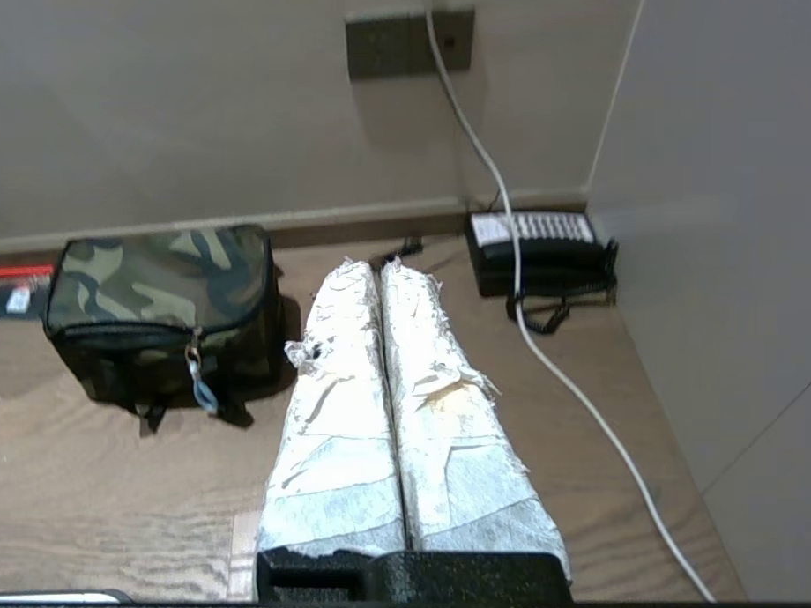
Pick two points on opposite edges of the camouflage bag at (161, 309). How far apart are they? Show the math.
Real size ≈ 26.0 cm
Edges: (155, 234), (170, 404)
Size in the image = √((170 - 155)² + (404 - 234)²) = 171 px
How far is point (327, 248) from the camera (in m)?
1.061
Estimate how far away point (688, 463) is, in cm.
74.2
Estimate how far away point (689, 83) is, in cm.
67.5
